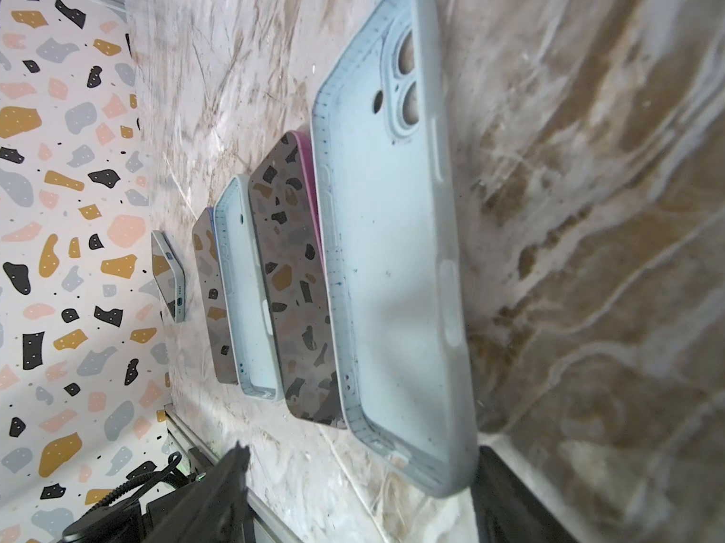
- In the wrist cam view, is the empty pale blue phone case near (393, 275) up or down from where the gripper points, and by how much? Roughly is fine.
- 33 mm up
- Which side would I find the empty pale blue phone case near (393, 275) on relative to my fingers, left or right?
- right
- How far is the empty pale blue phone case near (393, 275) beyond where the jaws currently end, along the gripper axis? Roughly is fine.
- around 51 mm
